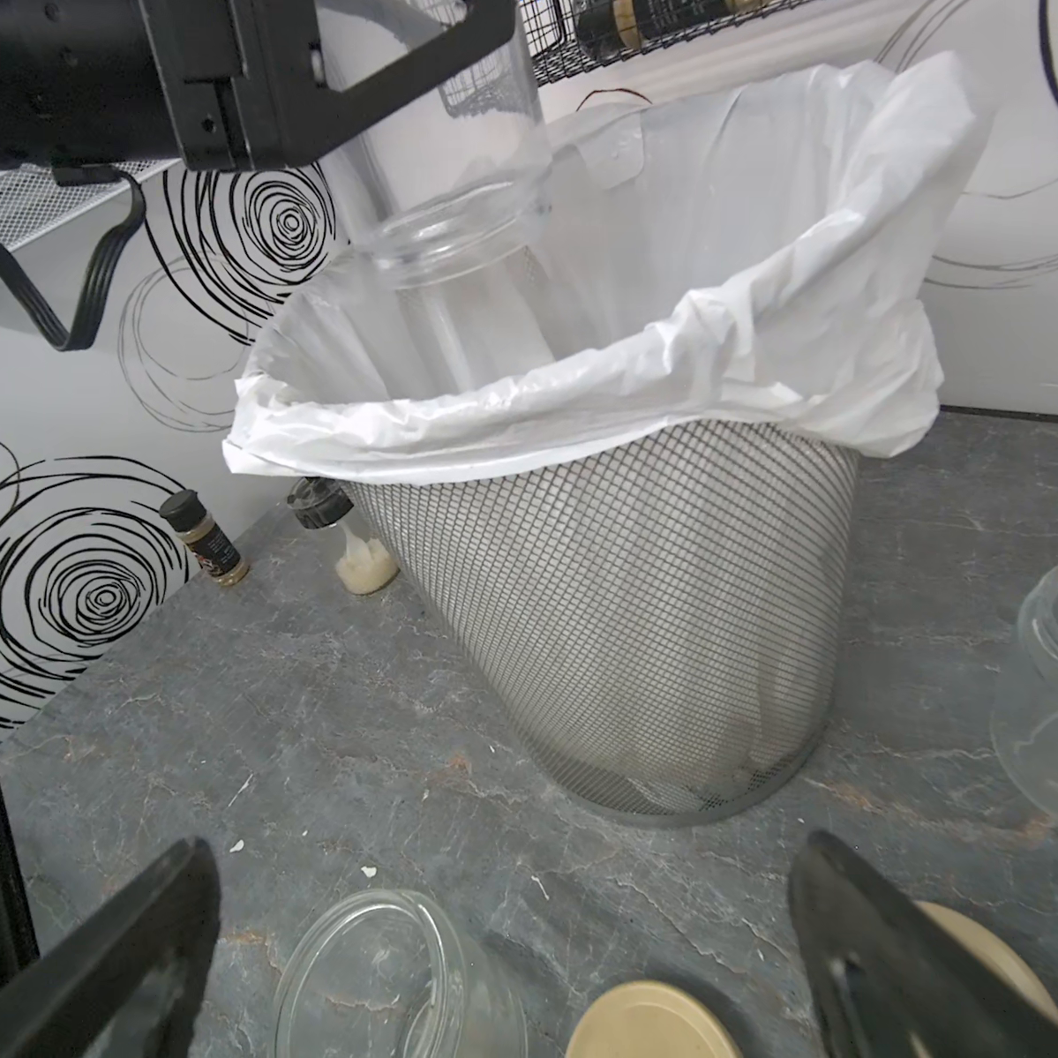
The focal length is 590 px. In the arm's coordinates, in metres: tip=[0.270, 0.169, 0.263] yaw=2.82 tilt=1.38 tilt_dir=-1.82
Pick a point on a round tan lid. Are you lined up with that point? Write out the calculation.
Round tan lid: at (643, 1019)
Spot straight below the gripper: below the picture
Gap right in the picture ≈ -0.019 m
Gap up in the picture ≈ 0.038 m
Picture right, in the arm's axes = (cos(yaw), sin(yaw)) = (cos(2.82), sin(2.82)) = (-0.949, 0.316)
Picture up, in the arm's axes = (-sin(yaw), cos(yaw)) = (-0.316, -0.949)
Move = gap right × picture right + gap up × picture up = -0.019 × (-0.949, 0.316) + 0.038 × (-0.316, -0.949) = (0.006, -0.042) m
New position = tip + move = (0.270, 0.169) + (0.006, -0.042) = (0.276, 0.127) m
Length of the move = √(0.006² + (-0.042)²) = 0.042 m
Lined up (within 0.02 m)? 0.042 ≥ 0.02, so no
